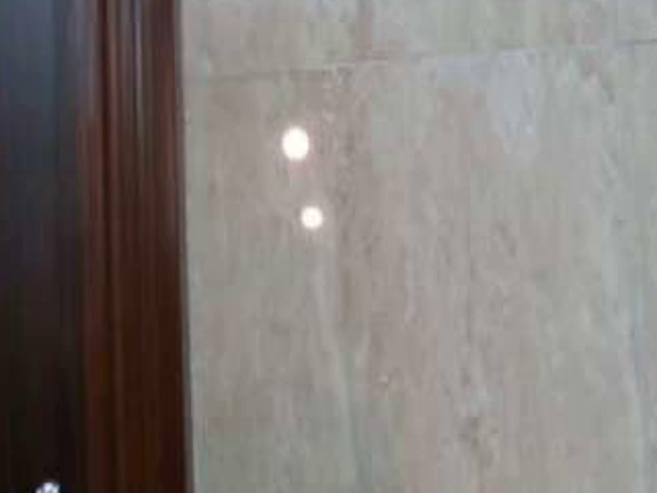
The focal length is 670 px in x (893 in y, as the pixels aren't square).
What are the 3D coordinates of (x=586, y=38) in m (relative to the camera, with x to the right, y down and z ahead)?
(0.149, -0.090, 0.385)

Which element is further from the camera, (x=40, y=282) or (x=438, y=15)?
(x=40, y=282)

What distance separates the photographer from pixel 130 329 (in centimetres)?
34.5

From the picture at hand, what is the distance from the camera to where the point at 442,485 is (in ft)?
1.130

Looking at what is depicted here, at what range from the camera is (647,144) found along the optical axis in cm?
37.4

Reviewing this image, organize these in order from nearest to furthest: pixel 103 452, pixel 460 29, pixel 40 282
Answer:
pixel 103 452
pixel 460 29
pixel 40 282

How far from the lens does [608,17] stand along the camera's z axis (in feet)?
1.271

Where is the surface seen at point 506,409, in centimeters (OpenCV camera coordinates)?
(9.7, 6.7, 35.1)

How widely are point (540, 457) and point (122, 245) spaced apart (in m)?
0.240

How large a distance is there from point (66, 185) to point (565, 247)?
0.924 feet

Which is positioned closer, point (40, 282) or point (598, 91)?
point (598, 91)

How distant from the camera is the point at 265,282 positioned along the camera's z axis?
36.5cm

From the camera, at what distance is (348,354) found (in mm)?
357

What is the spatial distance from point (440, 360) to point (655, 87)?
174mm

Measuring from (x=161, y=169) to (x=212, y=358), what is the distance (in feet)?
0.263

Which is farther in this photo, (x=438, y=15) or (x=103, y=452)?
(x=438, y=15)

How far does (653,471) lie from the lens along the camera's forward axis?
344mm

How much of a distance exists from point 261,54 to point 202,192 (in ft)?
0.227

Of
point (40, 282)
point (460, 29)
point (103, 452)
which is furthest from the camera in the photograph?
point (40, 282)

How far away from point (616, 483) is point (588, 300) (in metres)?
0.076

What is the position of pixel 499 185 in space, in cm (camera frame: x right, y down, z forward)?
(9.7, -2.5, 37.2)

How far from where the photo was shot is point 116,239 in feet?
1.163

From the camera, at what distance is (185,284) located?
34.8 cm
